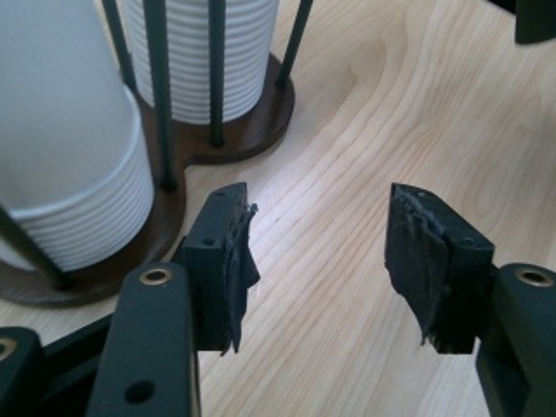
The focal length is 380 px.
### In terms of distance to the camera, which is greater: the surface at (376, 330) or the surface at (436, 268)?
surface at (376, 330)

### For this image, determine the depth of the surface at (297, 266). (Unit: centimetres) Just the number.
19

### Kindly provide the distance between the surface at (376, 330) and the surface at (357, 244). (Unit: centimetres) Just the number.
5

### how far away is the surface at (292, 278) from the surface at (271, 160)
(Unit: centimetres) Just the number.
7

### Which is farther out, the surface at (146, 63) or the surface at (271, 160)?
surface at (271, 160)

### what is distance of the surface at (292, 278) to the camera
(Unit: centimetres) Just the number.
19

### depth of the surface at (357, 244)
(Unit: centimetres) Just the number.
21

